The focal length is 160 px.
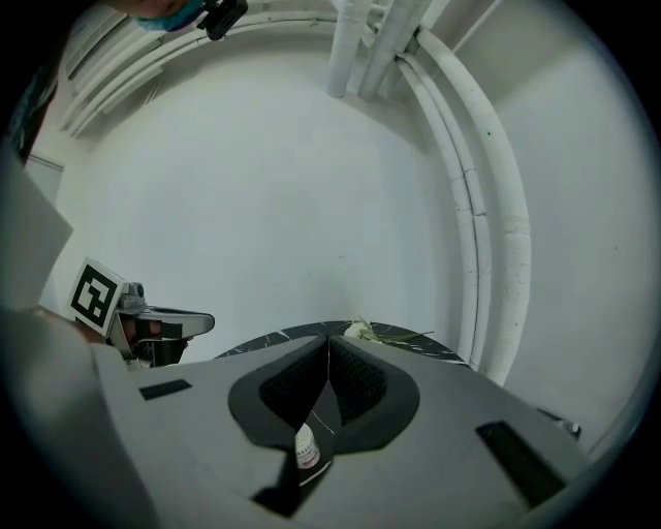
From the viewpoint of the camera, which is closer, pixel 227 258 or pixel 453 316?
pixel 227 258

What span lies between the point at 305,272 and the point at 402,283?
478mm

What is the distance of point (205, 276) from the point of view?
24.26 inches

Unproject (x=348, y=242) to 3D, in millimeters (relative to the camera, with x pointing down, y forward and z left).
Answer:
(-90, 701, -78)

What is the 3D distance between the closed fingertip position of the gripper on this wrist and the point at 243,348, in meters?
0.599

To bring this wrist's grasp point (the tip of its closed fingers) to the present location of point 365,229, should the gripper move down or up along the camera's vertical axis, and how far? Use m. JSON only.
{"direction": "up", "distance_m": 0.203}

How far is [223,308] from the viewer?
63.1cm

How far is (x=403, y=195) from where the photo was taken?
0.727 m

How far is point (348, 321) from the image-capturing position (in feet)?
2.175

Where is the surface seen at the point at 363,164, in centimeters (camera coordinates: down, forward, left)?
(-48.7, 69.8, -15.8)

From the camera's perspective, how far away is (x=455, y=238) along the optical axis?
66.3 cm

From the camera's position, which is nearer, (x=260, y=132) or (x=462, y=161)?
(x=462, y=161)

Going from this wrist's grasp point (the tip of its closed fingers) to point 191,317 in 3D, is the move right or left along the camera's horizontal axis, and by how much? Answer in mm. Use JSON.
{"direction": "left", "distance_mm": 175}

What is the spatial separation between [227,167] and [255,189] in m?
0.205

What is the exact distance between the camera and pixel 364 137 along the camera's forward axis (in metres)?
0.694

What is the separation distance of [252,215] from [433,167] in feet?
3.230

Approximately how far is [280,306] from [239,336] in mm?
263

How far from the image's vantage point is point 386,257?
0.724 meters

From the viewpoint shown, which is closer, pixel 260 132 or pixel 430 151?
pixel 260 132

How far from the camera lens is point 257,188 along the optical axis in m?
0.642

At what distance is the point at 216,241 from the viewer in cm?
62.3

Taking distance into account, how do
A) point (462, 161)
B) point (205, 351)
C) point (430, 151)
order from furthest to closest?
point (430, 151) > point (205, 351) > point (462, 161)

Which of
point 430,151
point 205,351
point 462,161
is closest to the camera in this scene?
point 462,161

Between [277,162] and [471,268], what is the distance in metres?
0.929

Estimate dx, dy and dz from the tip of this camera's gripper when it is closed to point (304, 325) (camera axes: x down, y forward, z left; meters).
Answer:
(0.237, 0.566, 0.116)

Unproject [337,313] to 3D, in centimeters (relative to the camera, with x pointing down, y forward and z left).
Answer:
(23.9, 70.3, -2.7)

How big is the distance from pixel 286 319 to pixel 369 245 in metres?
0.514
